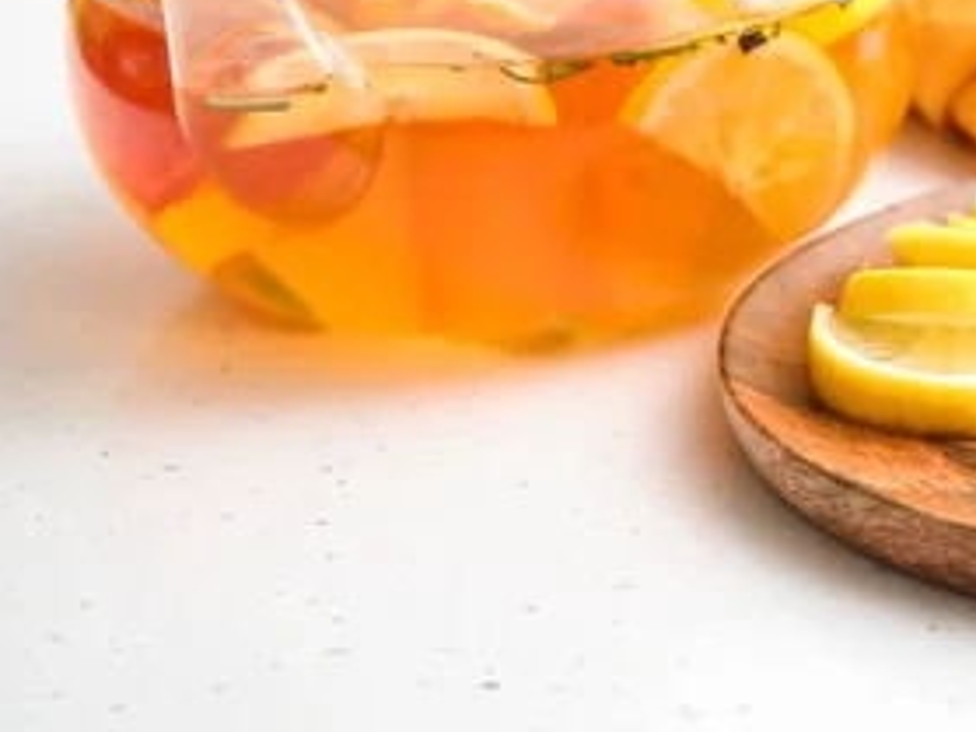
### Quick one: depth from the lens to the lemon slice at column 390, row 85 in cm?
Close to 80.3 cm.

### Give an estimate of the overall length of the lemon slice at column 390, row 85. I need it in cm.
5.5 cm, roughly.

